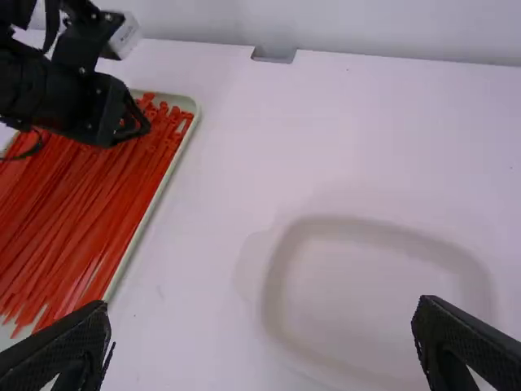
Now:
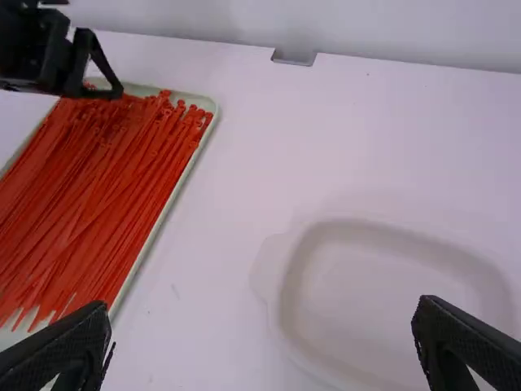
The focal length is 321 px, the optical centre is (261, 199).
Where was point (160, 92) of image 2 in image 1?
[144, 95]
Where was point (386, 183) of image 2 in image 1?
[367, 177]
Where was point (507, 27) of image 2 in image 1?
[480, 20]
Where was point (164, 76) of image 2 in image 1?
[145, 78]
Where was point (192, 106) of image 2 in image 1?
[174, 107]
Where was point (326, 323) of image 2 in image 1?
[310, 319]
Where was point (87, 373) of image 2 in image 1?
on the gripper
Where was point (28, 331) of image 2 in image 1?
[12, 337]
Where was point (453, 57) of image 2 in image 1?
[430, 51]
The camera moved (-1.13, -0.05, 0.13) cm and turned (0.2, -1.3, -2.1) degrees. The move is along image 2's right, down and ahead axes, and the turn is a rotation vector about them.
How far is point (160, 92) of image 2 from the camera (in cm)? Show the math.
In image 1: (144, 95)
Lens distortion: small
Corrected for the turn = (144, 95) rotated by (-0.2, 1.3, 2.1) degrees = (156, 93)
Shift in x = 156 - 160 = -4 px, too small to triangulate
Depth by eye ≈ 45.6 cm
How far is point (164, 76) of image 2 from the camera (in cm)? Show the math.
In image 1: (145, 78)
Lens distortion: small
Corrected for the turn = (145, 78) rotated by (-0.2, 1.3, 2.1) degrees = (158, 76)
Shift in x = 158 - 164 = -6 px, too small to triangulate
Depth by eye ≈ 49.3 cm
